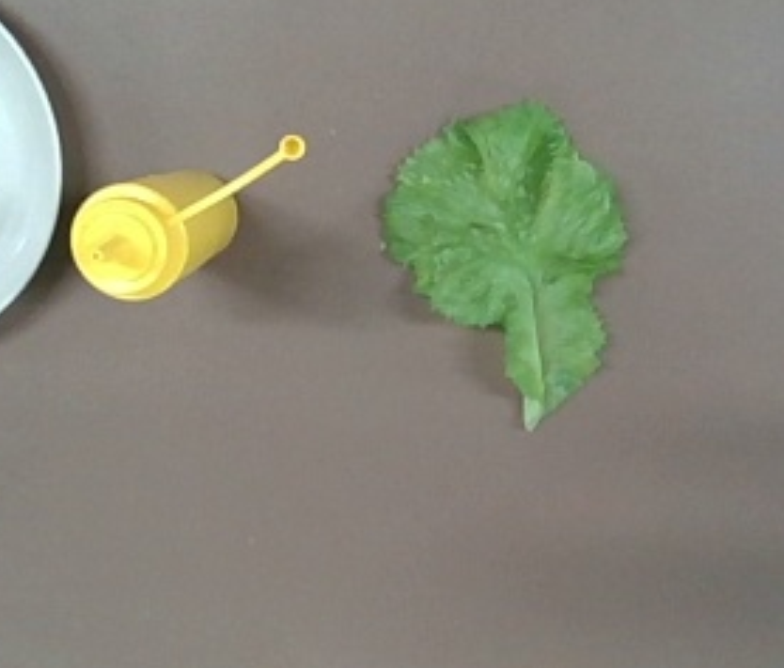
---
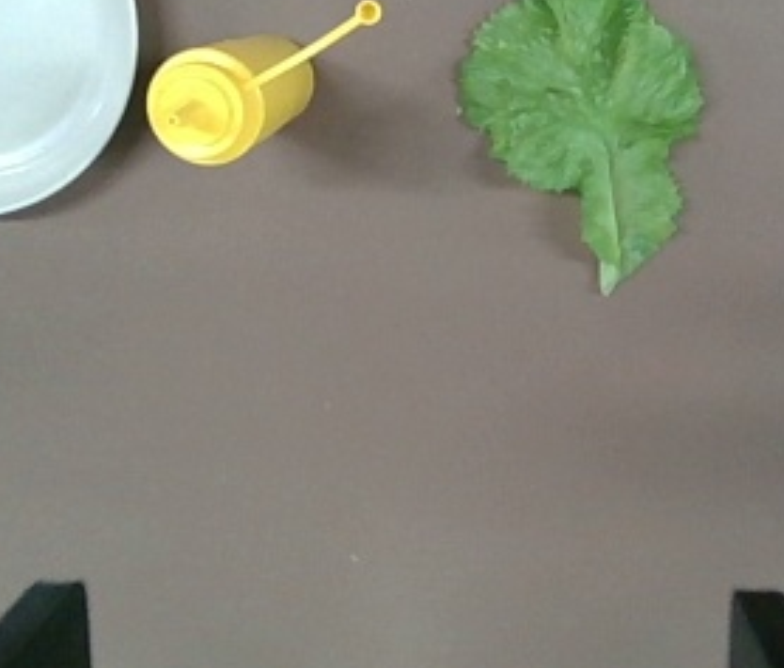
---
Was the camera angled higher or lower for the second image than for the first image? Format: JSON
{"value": "lower"}
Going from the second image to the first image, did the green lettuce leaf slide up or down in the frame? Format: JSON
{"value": "down"}
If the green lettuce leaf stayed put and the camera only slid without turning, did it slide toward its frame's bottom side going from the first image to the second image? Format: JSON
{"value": "yes"}
